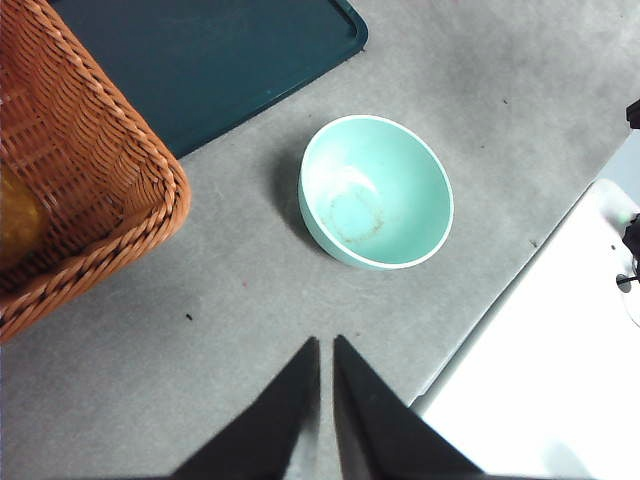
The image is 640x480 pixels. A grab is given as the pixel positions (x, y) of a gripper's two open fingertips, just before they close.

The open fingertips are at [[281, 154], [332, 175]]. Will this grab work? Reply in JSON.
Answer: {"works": true}

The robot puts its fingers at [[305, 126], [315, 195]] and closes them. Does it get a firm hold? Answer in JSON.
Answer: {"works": false, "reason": "slips"}

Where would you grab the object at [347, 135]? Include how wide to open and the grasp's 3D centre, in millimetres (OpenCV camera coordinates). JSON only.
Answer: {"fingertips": [[280, 134], [339, 185]], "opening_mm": 60, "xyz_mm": [-13, -62, 347]}

